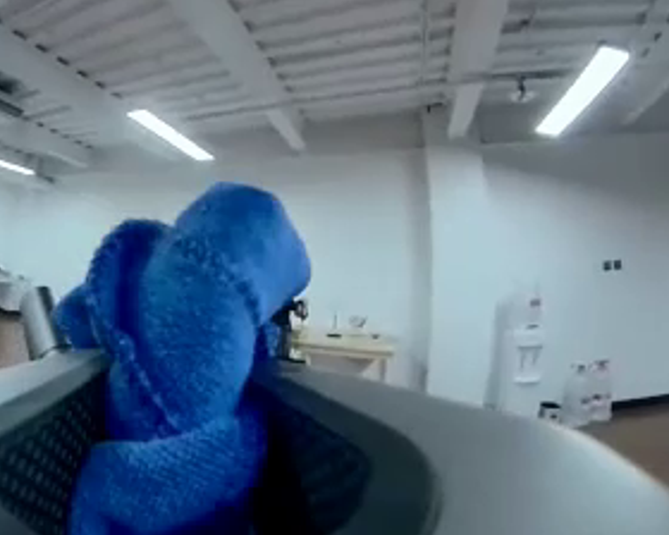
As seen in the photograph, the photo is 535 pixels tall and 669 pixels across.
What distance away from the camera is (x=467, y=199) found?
3632 millimetres

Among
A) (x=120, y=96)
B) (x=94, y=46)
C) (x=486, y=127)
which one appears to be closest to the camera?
(x=94, y=46)

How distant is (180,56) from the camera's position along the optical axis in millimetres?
2379

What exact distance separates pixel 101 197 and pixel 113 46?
2.854 meters

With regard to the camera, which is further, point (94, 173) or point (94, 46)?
point (94, 173)

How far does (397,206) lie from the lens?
387.2cm

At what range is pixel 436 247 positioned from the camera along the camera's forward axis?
363.6cm

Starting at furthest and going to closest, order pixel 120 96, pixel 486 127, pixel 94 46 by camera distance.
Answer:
1. pixel 486 127
2. pixel 120 96
3. pixel 94 46

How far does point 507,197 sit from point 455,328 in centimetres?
131.7

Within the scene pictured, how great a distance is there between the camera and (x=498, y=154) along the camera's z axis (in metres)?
3.671

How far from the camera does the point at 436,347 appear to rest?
142.44 inches

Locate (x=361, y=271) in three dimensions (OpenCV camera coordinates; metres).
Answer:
(0.277, 0.037, 3.890)

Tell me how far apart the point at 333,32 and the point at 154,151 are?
2704 millimetres

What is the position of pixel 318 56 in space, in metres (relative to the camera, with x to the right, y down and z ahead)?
(-0.021, -1.655, 2.629)

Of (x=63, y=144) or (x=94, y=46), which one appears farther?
(x=63, y=144)

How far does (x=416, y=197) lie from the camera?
12.625ft

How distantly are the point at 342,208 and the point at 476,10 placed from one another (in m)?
2.374

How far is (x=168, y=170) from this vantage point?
4.185 metres

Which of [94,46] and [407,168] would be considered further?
[407,168]

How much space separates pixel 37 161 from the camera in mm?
4085

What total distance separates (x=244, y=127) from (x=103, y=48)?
2.082 metres

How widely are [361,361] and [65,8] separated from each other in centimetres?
413.2

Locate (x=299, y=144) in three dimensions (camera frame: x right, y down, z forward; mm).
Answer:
(-320, -1306, 3787)
